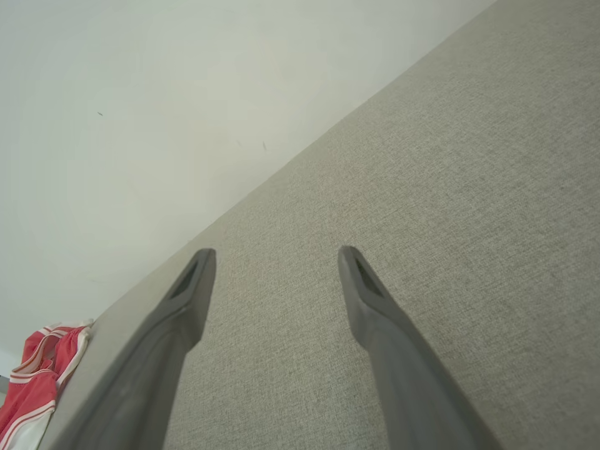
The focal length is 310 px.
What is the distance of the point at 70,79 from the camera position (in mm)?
528

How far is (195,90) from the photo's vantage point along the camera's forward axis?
54.9cm

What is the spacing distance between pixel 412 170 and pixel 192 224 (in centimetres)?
55.8

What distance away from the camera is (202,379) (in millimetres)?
242

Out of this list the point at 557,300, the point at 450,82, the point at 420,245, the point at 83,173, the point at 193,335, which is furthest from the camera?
the point at 83,173

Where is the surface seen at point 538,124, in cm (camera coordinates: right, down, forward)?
(15.0, -6.3, 19.6)

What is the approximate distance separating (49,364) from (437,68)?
738 millimetres

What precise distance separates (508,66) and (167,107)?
518 mm

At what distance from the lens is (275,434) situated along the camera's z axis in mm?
174

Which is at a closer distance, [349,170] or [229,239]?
[349,170]

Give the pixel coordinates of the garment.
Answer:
[34, 380]

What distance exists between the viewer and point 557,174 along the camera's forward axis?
16.7 cm

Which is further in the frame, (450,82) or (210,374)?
(450,82)

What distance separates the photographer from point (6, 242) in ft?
2.293

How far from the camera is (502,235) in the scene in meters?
0.165

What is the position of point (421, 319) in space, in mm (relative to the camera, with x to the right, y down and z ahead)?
(66, 51, 164)

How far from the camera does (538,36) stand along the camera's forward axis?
10.25 inches

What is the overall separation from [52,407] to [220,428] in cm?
39.7
